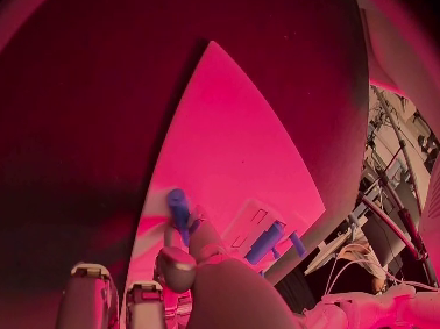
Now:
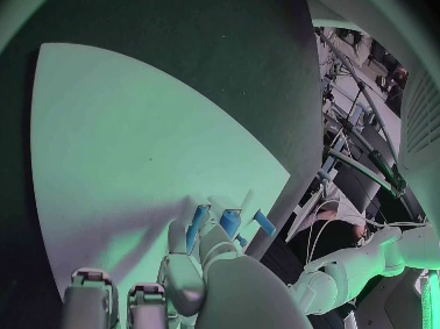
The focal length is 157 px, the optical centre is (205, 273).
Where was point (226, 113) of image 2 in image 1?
[294, 145]
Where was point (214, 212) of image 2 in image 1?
[267, 218]
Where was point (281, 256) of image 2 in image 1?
[296, 287]
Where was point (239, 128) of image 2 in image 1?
[299, 159]
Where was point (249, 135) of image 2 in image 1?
[304, 166]
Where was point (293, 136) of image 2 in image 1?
[335, 176]
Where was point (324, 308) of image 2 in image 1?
out of view
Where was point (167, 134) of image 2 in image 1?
[255, 146]
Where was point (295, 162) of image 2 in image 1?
[331, 199]
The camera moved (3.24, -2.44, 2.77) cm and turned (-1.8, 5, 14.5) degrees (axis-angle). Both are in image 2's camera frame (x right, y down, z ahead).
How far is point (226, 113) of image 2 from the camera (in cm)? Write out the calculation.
Match in image 1: (294, 145)
Lens distortion: too large to triangulate
Depth by eye ≈ 9.6 cm
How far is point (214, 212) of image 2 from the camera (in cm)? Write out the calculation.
Match in image 1: (267, 218)
Lens distortion: too large to triangulate
Depth by eye ≈ 14.8 cm
